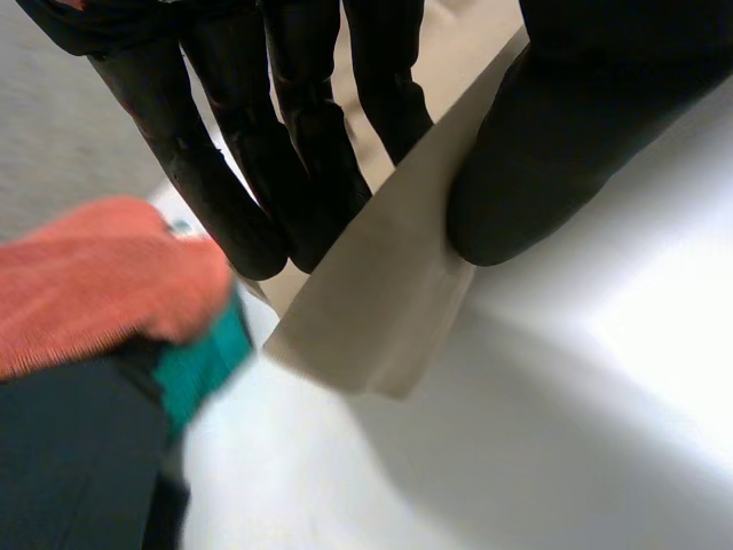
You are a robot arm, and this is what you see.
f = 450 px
depth of the point at column 612, row 213 (centimetres): 20.2
sensor-to-point at column 307, row 433 distance (centimetres): 22.7
distance from the point at column 307, row 433 to the point at column 54, row 323 (centimetres): 19.2
the point at column 668, row 359 distance from lens (centimetres): 16.9
